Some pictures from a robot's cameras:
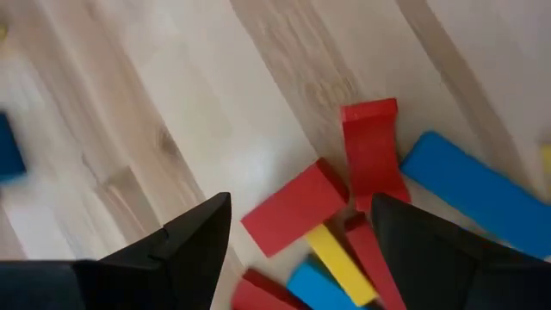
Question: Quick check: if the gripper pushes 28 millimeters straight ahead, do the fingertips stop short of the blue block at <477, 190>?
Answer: yes

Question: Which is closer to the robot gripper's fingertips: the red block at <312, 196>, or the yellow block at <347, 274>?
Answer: the red block

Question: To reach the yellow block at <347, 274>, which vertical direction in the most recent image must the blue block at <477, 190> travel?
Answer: down

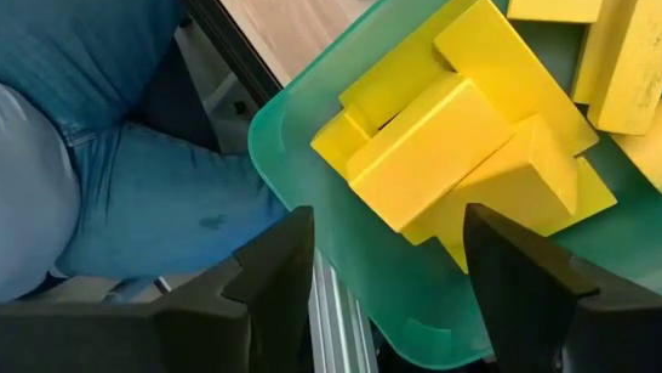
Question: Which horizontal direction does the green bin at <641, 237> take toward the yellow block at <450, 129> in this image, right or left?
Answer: left

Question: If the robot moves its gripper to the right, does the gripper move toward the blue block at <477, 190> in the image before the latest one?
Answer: yes

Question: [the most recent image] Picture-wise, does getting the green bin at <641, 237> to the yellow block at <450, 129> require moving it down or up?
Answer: up

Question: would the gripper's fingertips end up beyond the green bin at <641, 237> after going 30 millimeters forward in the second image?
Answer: no

